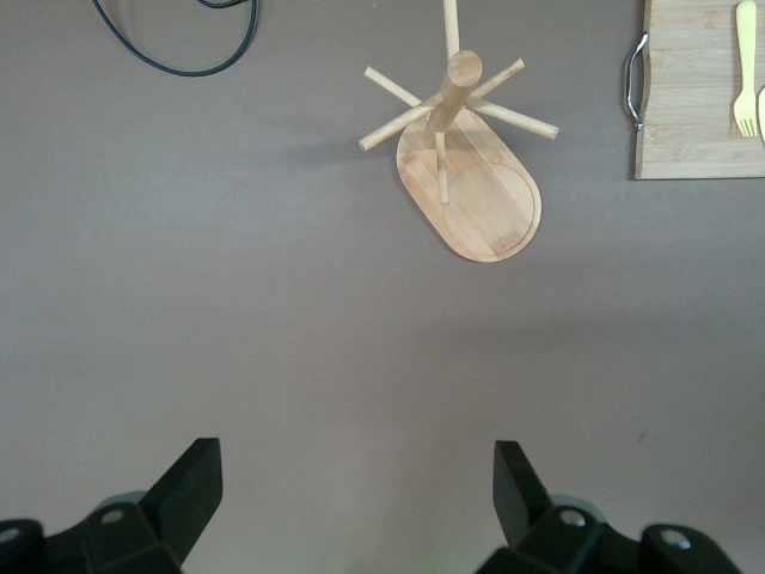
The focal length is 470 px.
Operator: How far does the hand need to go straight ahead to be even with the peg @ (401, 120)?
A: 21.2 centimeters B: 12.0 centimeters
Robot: A
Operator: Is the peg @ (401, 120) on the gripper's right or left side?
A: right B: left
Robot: A
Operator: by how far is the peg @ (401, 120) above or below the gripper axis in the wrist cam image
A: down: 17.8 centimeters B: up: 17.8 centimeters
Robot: B
